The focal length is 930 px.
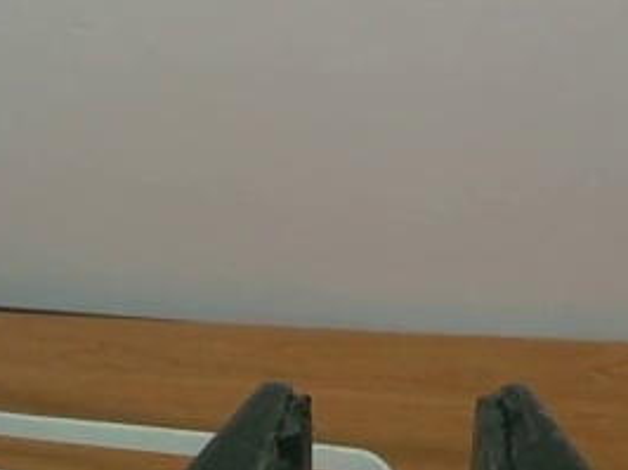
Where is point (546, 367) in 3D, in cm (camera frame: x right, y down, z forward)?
(12.1, 6.8, 48.5)

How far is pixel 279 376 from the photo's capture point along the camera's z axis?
0.531m

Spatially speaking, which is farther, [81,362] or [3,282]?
[3,282]

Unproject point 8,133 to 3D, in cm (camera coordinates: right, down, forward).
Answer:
(-19.0, -6.5, 58.9)

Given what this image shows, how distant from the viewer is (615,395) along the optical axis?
1.490 ft

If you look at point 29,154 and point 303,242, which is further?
point 29,154

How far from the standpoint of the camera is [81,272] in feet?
2.074

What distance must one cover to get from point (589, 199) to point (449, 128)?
78mm

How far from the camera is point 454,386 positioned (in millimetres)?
489

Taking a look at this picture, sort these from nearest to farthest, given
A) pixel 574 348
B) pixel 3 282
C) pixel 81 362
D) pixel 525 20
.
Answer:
pixel 525 20, pixel 574 348, pixel 81 362, pixel 3 282

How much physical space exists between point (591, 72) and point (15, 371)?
15.51 inches

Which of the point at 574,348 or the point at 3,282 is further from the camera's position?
the point at 3,282

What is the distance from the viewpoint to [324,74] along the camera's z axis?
0.476 m

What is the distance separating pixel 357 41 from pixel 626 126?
0.138m

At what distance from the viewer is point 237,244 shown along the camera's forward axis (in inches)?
22.21

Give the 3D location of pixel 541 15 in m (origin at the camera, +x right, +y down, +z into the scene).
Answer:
(0.105, -0.101, 0.412)

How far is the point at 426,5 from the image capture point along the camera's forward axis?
1.419ft

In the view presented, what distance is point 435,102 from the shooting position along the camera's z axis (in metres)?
0.459

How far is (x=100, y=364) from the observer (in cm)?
58.5

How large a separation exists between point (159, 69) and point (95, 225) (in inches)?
5.19

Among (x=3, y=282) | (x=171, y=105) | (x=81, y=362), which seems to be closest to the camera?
(x=171, y=105)

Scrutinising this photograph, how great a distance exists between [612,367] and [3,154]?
15.37 inches

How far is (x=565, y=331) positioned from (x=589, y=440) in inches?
3.24
